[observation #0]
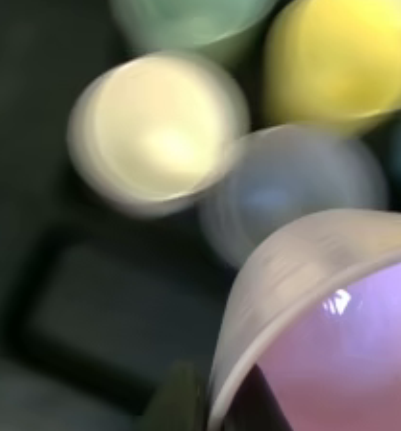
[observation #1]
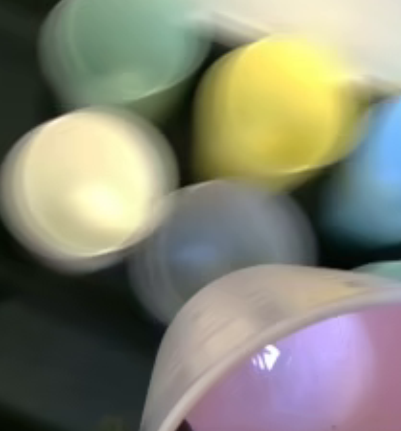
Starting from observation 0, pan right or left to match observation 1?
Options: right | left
right
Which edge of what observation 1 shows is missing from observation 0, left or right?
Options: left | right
right
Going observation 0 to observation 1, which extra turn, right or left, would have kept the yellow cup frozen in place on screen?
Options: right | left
left
